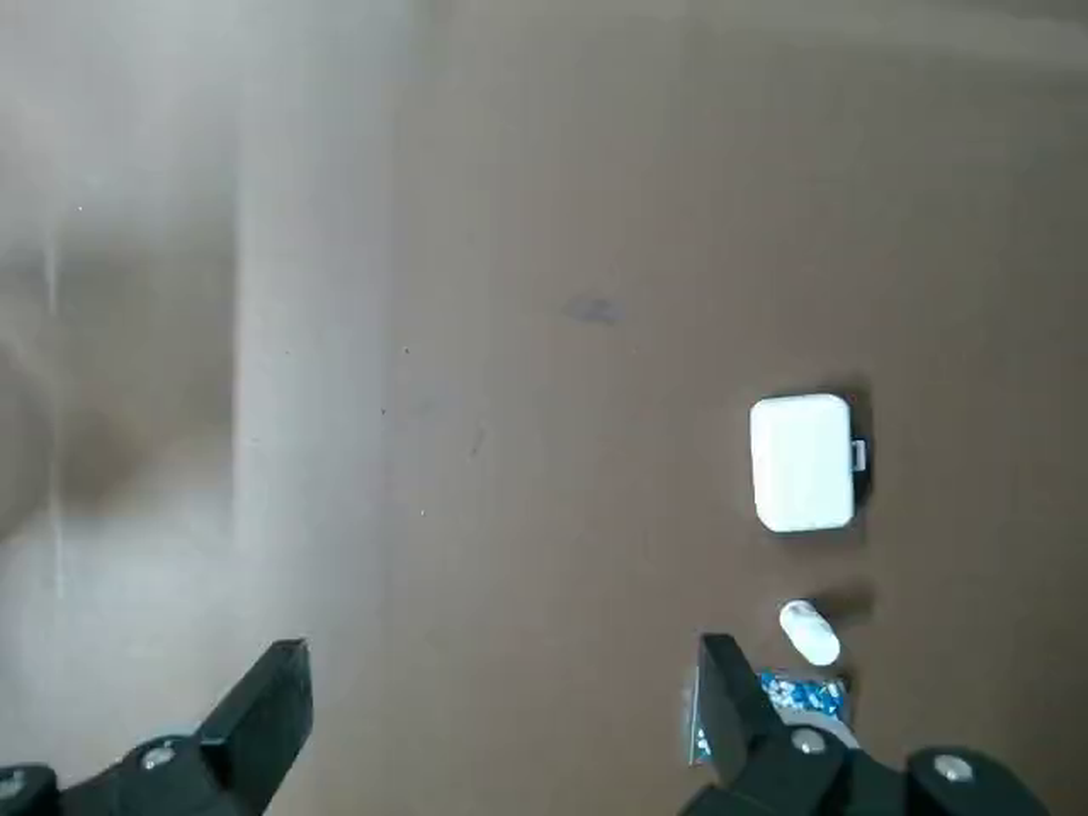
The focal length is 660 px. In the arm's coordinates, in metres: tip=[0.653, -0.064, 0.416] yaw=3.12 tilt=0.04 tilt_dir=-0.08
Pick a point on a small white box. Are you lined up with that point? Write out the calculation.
Small white box: at (806, 458)
Going straight down, the gripper lands at: (556, 421)
Error right in the picture ≈ 0.200 m
Error up in the picture ≈ -0.025 m
Picture right, in the arm's axes = (cos(yaw), sin(yaw)) = (cos(3.12), sin(3.12)) = (-1.000, 0.022)
Picture up, in the arm's axes = (-sin(yaw), cos(yaw)) = (-0.022, -1.000)
Move = error right × picture right + error up × picture up = 0.200 × (-1.000, 0.022) + (-0.025) × (-0.022, -1.000) = (-0.199, 0.029) m
New position = tip + move = (0.653, -0.064) + (-0.199, 0.029) = (0.454, -0.035) m
Distance to move = √((-0.199)² + 0.029²) = 0.201 m
Lined up (within 0.02 m)? 0.201 ≥ 0.02, so no
